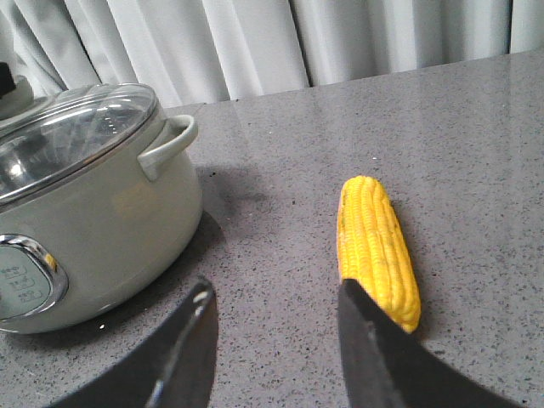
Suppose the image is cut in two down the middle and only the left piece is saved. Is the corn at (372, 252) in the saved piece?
no
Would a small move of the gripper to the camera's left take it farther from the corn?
yes
